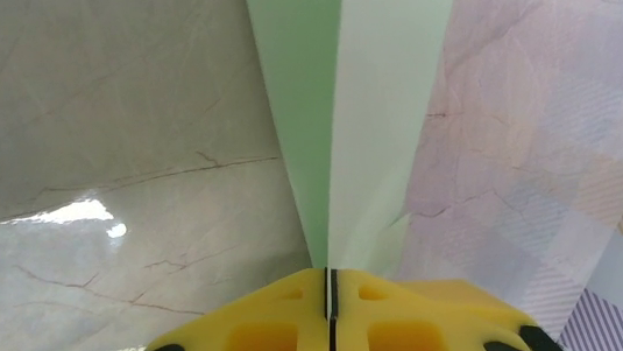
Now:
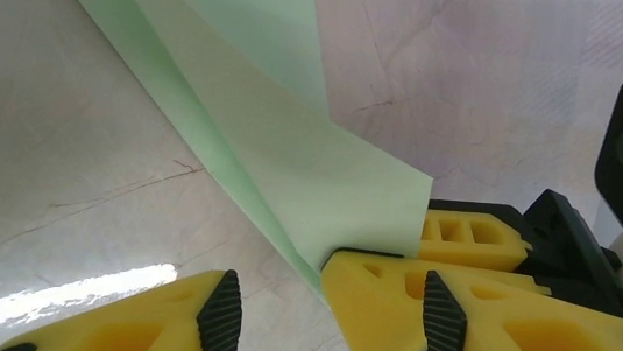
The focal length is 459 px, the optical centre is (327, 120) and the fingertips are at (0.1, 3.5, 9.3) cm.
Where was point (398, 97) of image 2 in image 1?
[453, 110]
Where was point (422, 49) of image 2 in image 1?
[489, 60]
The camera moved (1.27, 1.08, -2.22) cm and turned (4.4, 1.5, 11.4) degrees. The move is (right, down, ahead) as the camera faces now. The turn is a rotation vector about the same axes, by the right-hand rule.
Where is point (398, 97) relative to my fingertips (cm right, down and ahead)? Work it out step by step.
In image 1: (453, 110)
Lens distortion: small
Without the rotation = (453, 110) rotated by (-4.4, -1.5, -11.4) degrees = (439, 122)
Parallax in x = 439 − 398 = 41 px
Pixels from centre = 439 − 327 = 112 px
Depth = (focal length × move right − pixels from centre × move ahead) ÷ parallax = (459 × 1.27 − 112 × (-2.22)) ÷ 41 = (582.93 − (-248.64)) ÷ 41 = 831.57 ÷ 41 = 20.3 cm
Right of the camera = (x − centre x) × depth ÷ focal length = (398 − 327) × 20.3 ÷ 459 = 3.1 cm
Down from the camera = (y − centre y) × depth ÷ focal length = (97 − 120) × 20.3 ÷ 459 = -1.0 cm
From the fingertips = (right, down, depth) − fingertips = (3.1, -1.0, 20.3) − (0.1, 3.5, 9.3) = (3.0, -4.5, 11.0) cm
Between the fingers? no
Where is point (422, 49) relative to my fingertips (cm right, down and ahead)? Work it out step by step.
In image 1: (489, 60)
Lens distortion: small
Without the rotation = (489, 60) rotated by (-4.4, -1.5, -11.4) degrees = (463, 67)
Parallax in x = 463 − 422 = 41 px
Pixels from centre = 463 − 327 = 136 px
Depth = (focal length × move right − pixels from centre × move ahead) ÷ parallax = (459 × 1.27 − 136 × (-2.22)) ÷ 41 = (582.93 − (-301.92)) ÷ 41 = 884.85 ÷ 41 = 21.6 cm
Right of the camera = (x − centre x) × depth ÷ focal length = (422 − 327) × 21.6 ÷ 459 = 4.5 cm
Down from the camera = (y − centre y) × depth ÷ focal length = (49 − 120) × 21.6 ÷ 459 = -3.3 cm
From the fingertips = (right, down, depth) − fingertips = (4.5, -3.3, 21.6) − (0.1, 3.5, 9.3) = (4.4, -6.8, 12.3) cm
Between the fingers? no
